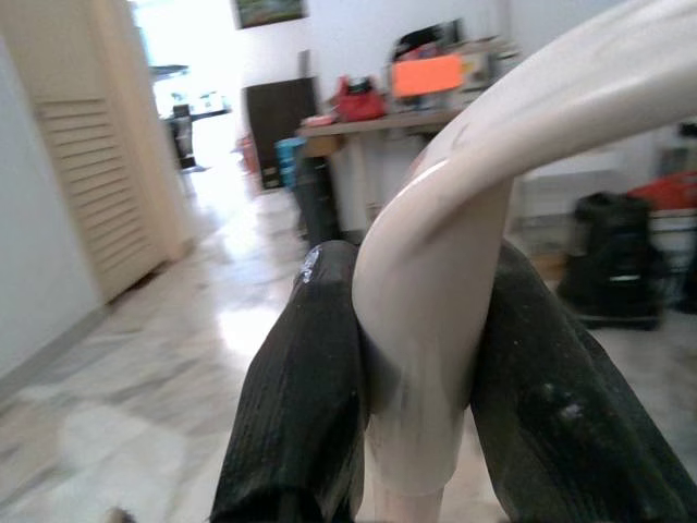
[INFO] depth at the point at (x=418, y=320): 6.2 centimeters
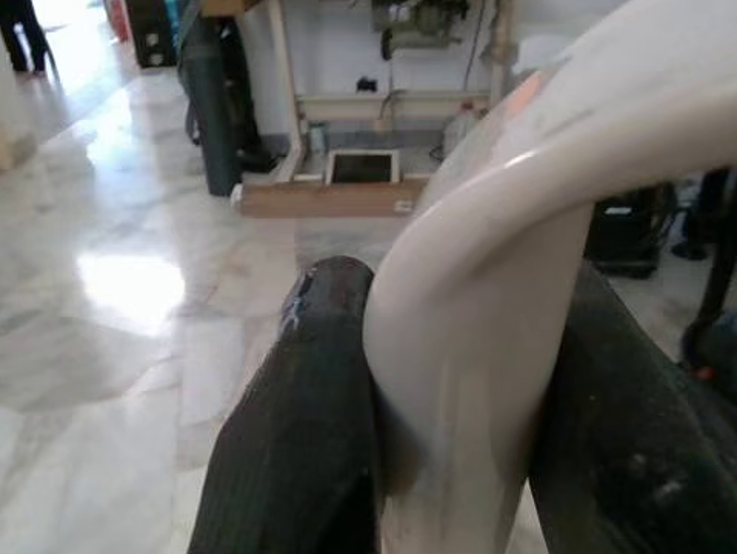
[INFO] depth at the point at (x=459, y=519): 8.1 centimeters
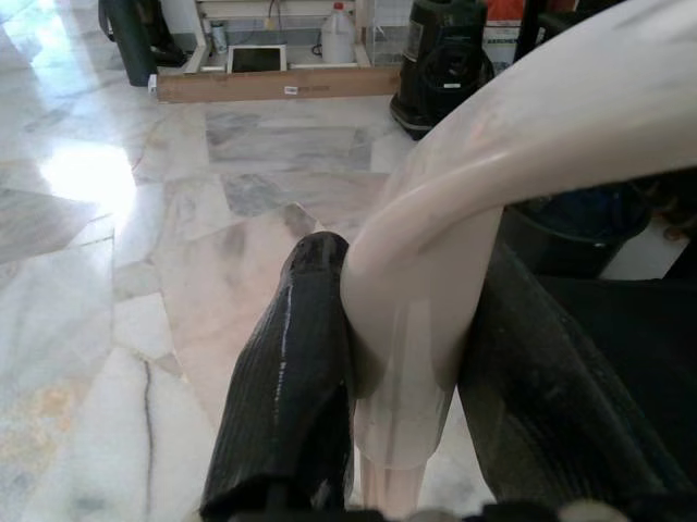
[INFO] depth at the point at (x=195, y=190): 128.9 centimeters
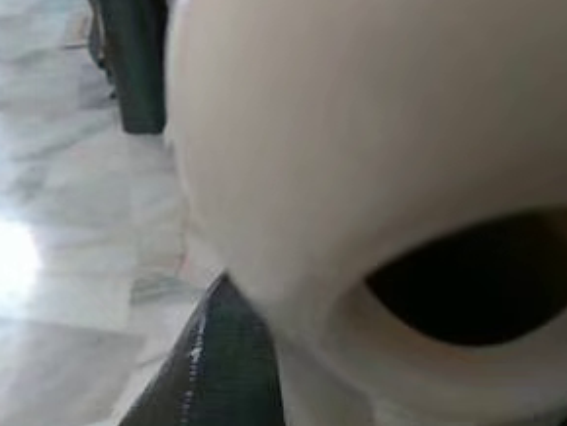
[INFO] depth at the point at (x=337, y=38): 4.8 centimeters
